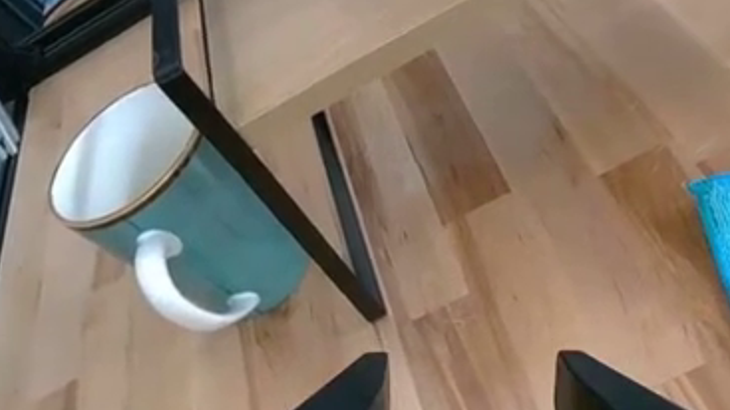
Where would you grab the teal mug, its right or left side, to pull it out toward the nearest side edge of the image?
1) left 2) right
1) left
Seen from the wrist camera, if the teal mug were carried over to a box held by the gripper, which way would the teal mug move, right or left?
1) left 2) right
2) right
